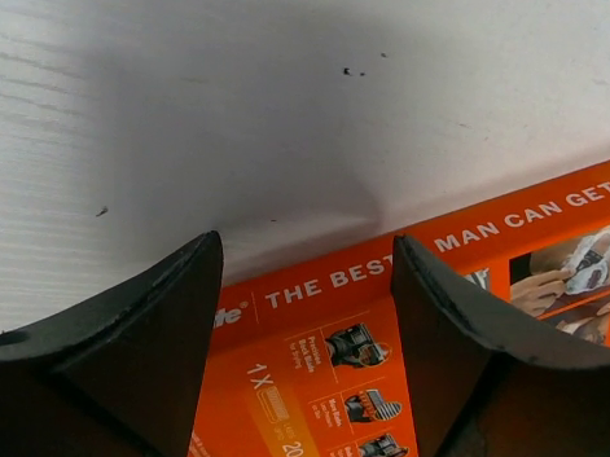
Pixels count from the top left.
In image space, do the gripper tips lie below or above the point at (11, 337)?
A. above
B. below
A
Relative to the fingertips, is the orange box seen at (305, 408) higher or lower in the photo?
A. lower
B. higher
A
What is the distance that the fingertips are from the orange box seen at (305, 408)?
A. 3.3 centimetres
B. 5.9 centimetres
B
